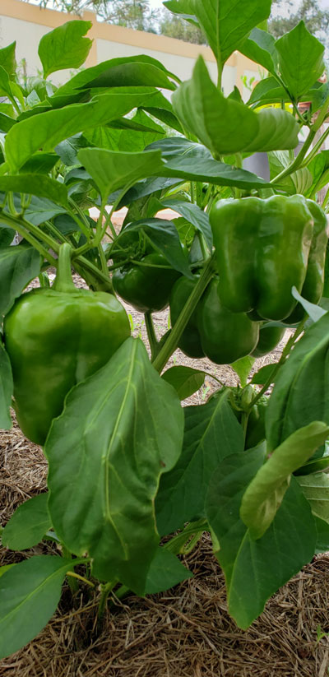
In the depth comparison of point (303, 529) and the large green leaf located at (114, 464), the closer one is the large green leaf located at (114, 464).
Point (242, 220) and the green bell pepper located at (261, 252) are 2.7 centimeters apart.
Measured from the camera, the green bell pepper located at (261, 252) is 58.7 centimeters away.
The real-world distance between the large green leaf located at (114, 464) and point (303, 529) is approximately 17.1 centimeters.
